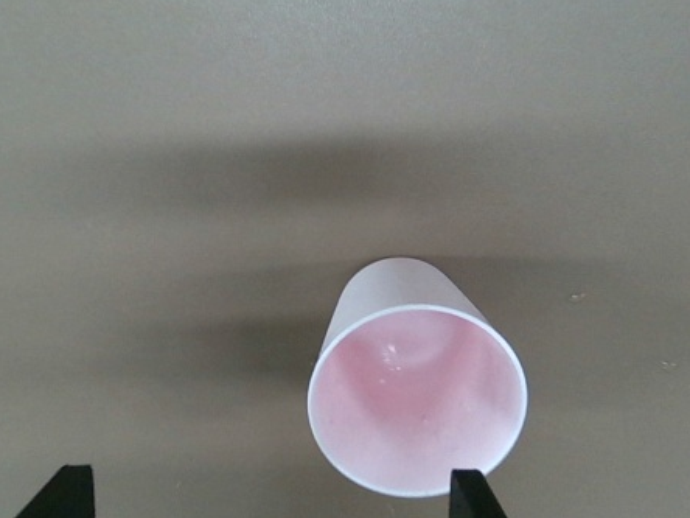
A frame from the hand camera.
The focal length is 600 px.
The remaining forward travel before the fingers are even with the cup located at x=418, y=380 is 110mm.
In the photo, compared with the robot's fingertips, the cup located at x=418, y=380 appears higher.
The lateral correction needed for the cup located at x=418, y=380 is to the right.
